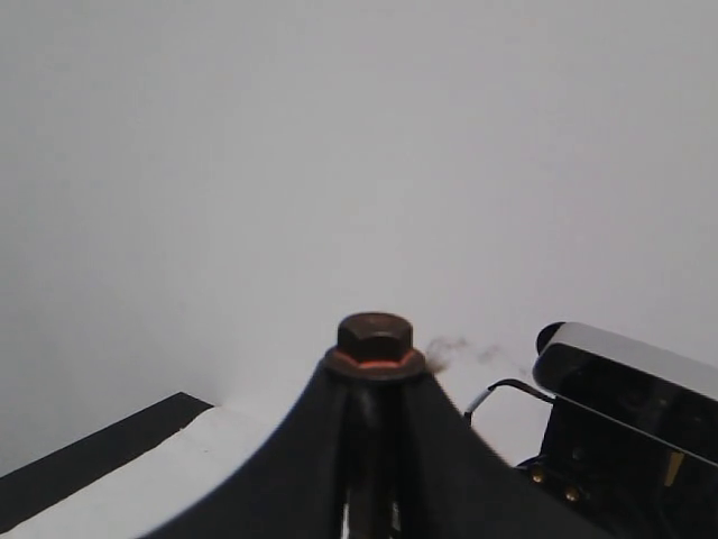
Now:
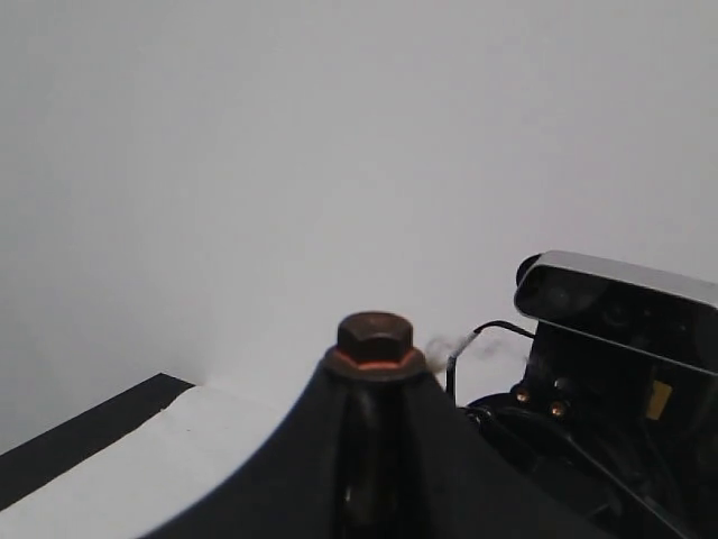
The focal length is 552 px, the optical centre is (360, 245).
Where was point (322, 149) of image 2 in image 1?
[347, 178]
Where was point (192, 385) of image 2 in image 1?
[211, 406]
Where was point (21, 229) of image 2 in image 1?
[52, 246]
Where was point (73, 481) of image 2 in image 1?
[91, 497]
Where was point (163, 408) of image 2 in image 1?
[182, 427]
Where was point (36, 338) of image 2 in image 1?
[59, 353]
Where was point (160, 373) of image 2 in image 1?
[180, 392]
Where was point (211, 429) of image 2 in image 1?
[227, 451]
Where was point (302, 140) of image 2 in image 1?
[328, 168]
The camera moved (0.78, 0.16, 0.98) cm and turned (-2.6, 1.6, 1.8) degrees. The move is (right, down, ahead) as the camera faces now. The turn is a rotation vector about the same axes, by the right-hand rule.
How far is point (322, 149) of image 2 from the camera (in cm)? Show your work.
Same point in image 1: (347, 178)
Lens distortion: small
Without the rotation = (347, 178) rotated by (2.6, -1.6, -1.8) degrees = (329, 153)
Shift in x = 329 - 322 = 7 px, too small to triangulate
Depth by eye: about 65.9 cm
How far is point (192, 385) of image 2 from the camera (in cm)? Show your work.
Same point in image 1: (211, 406)
Lens distortion: small
Without the rotation = (211, 406) rotated by (2.6, -1.6, -1.8) degrees = (201, 385)
Shift in x = 201 - 192 = 9 px, too small to triangulate
Depth by eye: about 81.9 cm
